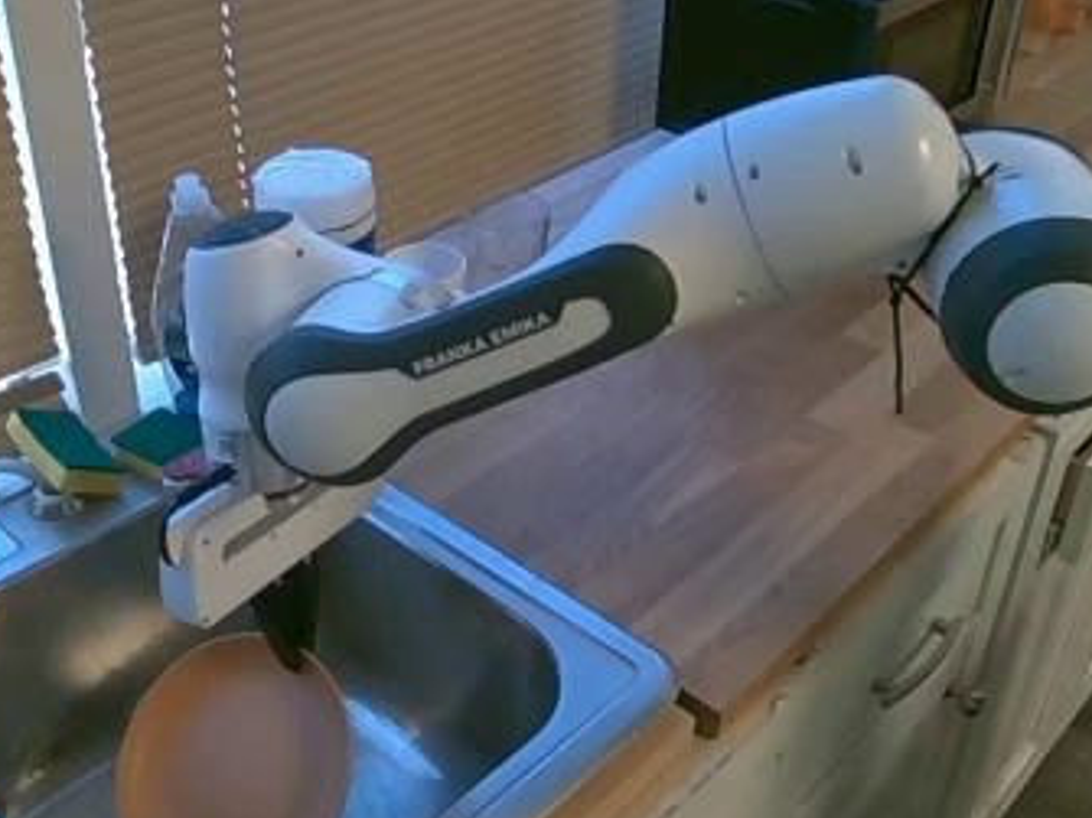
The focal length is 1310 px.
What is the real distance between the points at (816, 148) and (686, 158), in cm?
7.2
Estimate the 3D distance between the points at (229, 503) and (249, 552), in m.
0.042
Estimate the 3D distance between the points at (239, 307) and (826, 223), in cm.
35.9
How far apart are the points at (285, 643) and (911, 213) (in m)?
0.538
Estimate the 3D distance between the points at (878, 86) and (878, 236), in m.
0.081
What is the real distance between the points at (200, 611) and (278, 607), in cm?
9.1
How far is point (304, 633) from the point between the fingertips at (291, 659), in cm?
2.8
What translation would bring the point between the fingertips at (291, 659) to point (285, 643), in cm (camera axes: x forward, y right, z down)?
-2.3, -0.2, -1.8
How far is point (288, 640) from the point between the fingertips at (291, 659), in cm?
3.5
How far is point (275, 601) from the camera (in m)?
0.939
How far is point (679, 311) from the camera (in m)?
0.730
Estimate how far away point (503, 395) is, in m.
0.738
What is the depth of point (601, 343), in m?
0.721
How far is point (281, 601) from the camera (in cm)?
94.5
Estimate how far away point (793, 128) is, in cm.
71.1
